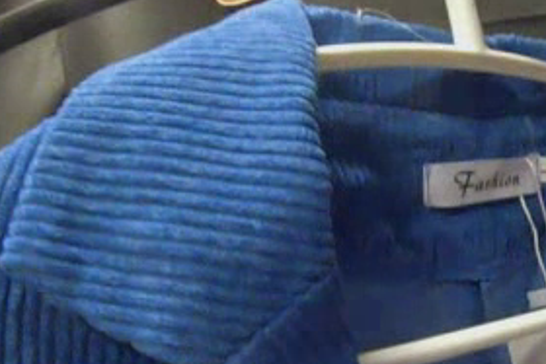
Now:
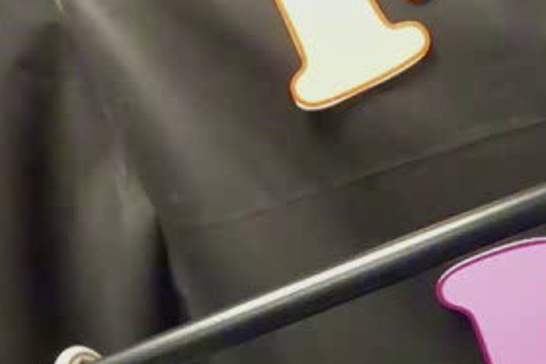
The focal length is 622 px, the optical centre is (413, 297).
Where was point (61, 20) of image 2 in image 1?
out of view
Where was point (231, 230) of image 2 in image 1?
hidden
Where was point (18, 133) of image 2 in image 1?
out of view
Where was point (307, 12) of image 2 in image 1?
out of view
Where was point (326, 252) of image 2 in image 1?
hidden
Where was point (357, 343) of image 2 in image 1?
hidden
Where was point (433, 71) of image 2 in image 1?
out of view
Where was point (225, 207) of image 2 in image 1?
hidden
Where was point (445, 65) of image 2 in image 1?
out of view
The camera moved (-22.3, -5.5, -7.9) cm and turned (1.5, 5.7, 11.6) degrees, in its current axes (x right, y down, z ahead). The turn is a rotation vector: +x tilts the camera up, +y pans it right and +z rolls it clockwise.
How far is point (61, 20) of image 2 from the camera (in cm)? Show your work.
Same point in image 1: out of view, so can't triangulate
Depth by eye ≈ 63.3 cm
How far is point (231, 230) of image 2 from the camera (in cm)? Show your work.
Same point in image 1: hidden, so can't triangulate
Depth by eye ≈ 66.2 cm
